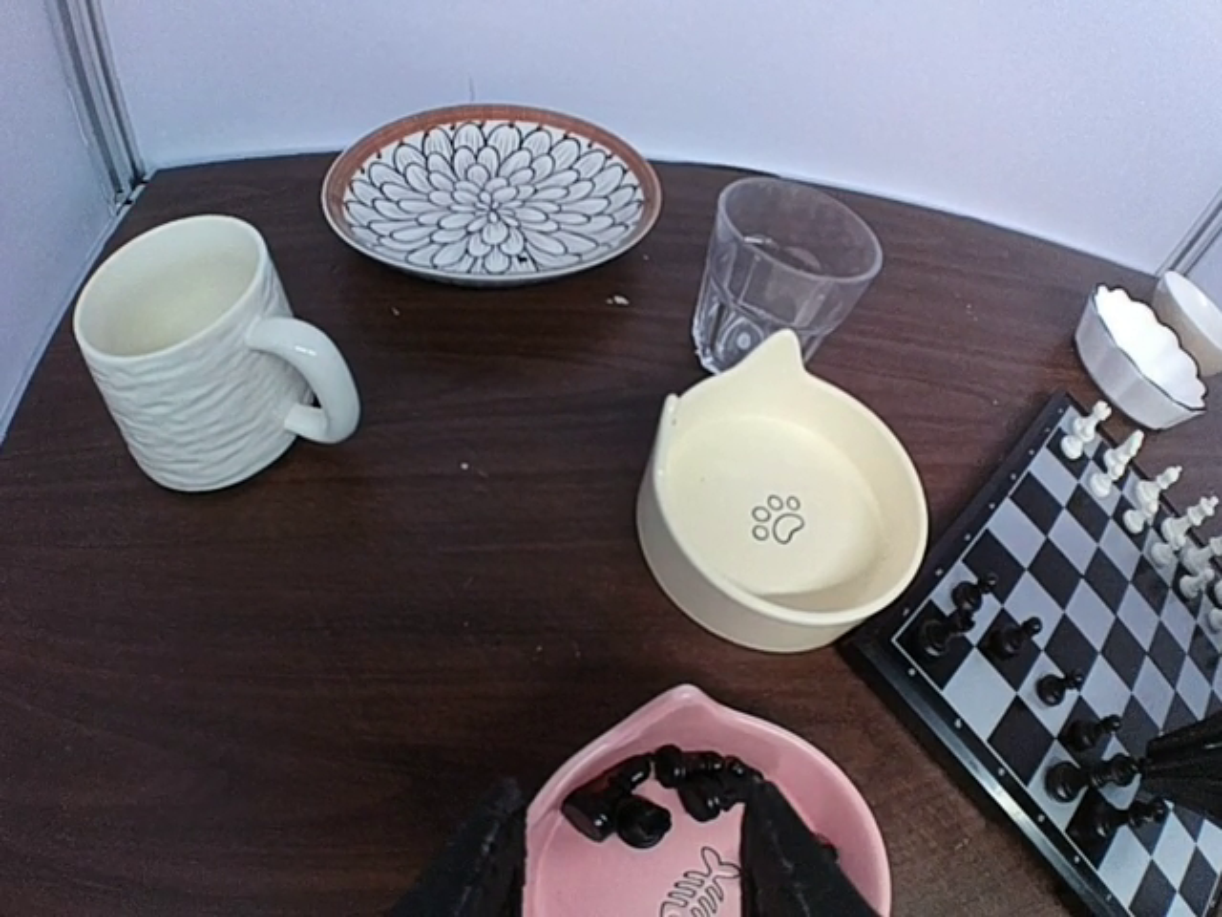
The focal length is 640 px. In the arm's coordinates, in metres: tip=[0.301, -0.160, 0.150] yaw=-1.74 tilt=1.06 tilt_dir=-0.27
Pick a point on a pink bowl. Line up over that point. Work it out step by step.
Pink bowl: pixel (583, 877)
Where the gripper would land: (570, 845)
Offset right in the picture ≈ 0.005 m
Offset up in the picture ≈ -0.011 m
Picture right, in the arm's axes = (cos(yaw), sin(yaw)) = (cos(-1.74), sin(-1.74)) = (-0.168, -0.986)
Picture up, in the arm's axes = (-sin(yaw), cos(yaw)) = (0.986, -0.168)
Move = offset right × picture right + offset up × picture up = 0.005 × (-0.168, -0.986) + (-0.011) × (0.986, -0.168) = (-0.012, -0.003) m
New position = tip + move = (0.301, -0.160) + (-0.012, -0.003) = (0.289, -0.163) m
Distance to move = √((-0.012)² + (-0.003)²) = 0.012 m
Lined up before the move (within 0.02 m)? 0.012 < 0.02, so yes
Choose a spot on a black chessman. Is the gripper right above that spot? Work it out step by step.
Black chessman: pixel (1083, 734)
Where the gripper would land: (570, 845)
Offset right in the picture ≈ 0.235 m
Offset up in the picture ≈ 0.029 m
Picture right, in the arm's axes = (cos(yaw), sin(yaw)) = (cos(-1.74), sin(-1.74)) = (-0.168, -0.986)
Picture up, in the arm's axes = (-sin(yaw), cos(yaw)) = (0.986, -0.168)
Move = offset right × picture right + offset up × picture up = 0.235 × (-0.168, -0.986) + 0.029 × (0.986, -0.168) = (-0.011, -0.237) m
New position = tip + move = (0.301, -0.160) + (-0.011, -0.237) = (0.290, -0.397) m
Distance to move = √((-0.011)² + (-0.237)²) = 0.237 m
Lined up (within 0.02 m)? 0.237 ≥ 0.02, so no
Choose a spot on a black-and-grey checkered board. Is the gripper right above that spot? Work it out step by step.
Black-and-grey checkered board: pixel (1072, 568)
Where the gripper would land: (570, 845)
Offset right in the picture ≈ 0.265 m
Offset up in the picture ≈ 0.121 m
Picture right, in the arm's axes = (cos(yaw), sin(yaw)) = (cos(-1.74), sin(-1.74)) = (-0.168, -0.986)
Picture up, in the arm's axes = (-sin(yaw), cos(yaw)) = (0.986, -0.168)
Move = offset right × picture right + offset up × picture up = 0.265 × (-0.168, -0.986) + 0.121 × (0.986, -0.168) = (0.075, -0.282) m
New position = tip + move = (0.301, -0.160) + (0.075, -0.282) = (0.376, -0.442) m
Distance to move = √(0.075² + (-0.282)²) = 0.292 m
Lined up (within 0.02 m)? 0.292 ≥ 0.02, so no
